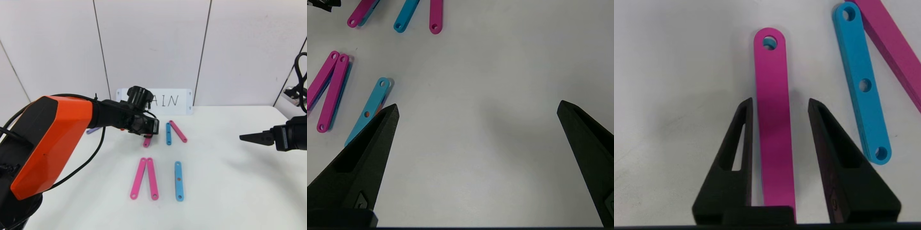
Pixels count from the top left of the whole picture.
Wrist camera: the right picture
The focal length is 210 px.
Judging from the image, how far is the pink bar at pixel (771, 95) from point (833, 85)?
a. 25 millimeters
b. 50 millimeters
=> b
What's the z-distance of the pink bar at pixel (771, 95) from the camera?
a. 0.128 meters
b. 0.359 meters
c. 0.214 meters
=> a
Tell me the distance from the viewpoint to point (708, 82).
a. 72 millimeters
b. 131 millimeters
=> b
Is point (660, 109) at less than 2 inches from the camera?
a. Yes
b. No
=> b
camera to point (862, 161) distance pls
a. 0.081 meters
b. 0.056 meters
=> a
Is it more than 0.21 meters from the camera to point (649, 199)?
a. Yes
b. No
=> b
